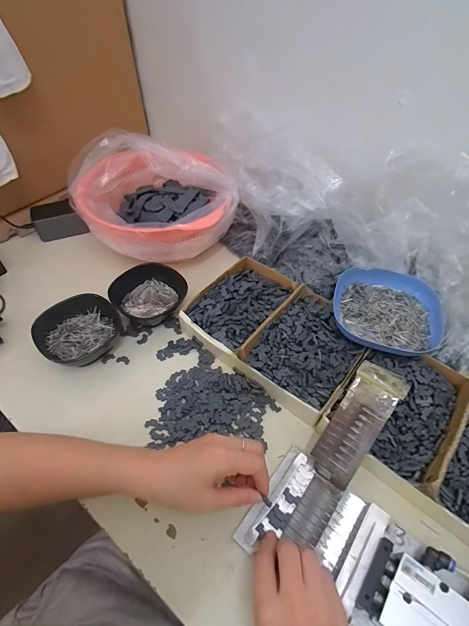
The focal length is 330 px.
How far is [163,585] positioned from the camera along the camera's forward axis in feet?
1.04

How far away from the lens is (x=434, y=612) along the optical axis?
0.932 feet

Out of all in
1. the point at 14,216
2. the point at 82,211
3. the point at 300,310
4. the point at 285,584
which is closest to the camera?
the point at 285,584

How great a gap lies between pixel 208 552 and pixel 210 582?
0.02 meters

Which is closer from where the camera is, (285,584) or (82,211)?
(285,584)

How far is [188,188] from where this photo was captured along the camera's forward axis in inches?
23.17

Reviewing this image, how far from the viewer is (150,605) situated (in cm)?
41.2

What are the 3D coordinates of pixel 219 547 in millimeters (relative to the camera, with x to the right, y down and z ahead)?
(-15, 240, 338)

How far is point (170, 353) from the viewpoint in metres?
0.48

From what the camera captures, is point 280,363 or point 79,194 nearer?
point 280,363

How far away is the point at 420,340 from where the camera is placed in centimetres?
43.4

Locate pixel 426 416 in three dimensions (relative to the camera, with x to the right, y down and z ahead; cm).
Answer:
(22.7, 12.3, 39.2)

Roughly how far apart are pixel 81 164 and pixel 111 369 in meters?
0.36

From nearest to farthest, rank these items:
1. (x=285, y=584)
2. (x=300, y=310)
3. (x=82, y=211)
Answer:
(x=285, y=584) → (x=300, y=310) → (x=82, y=211)

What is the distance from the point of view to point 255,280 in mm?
539

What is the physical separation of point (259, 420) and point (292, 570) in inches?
6.69

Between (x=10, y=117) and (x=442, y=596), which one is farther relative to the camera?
(x=10, y=117)

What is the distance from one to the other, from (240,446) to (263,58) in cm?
61.3

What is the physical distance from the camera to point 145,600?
42.1 cm

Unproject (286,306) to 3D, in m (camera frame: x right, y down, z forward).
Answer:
(0.075, -0.009, 0.471)

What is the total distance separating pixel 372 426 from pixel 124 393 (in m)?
0.31

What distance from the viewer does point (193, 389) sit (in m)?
0.44

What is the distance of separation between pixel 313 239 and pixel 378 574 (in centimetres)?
43.9
